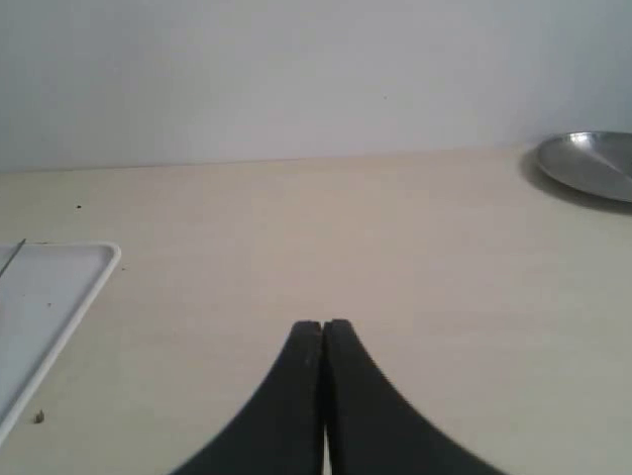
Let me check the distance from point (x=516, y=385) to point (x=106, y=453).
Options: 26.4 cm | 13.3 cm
26.4 cm
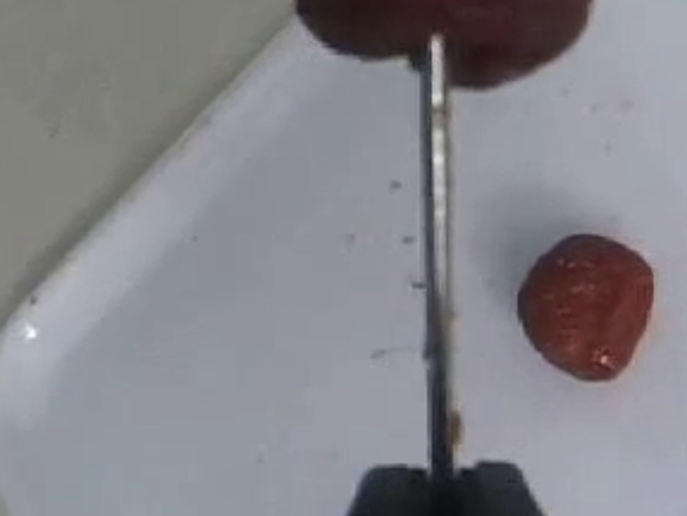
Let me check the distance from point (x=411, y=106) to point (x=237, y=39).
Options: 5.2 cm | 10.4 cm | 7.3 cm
7.3 cm
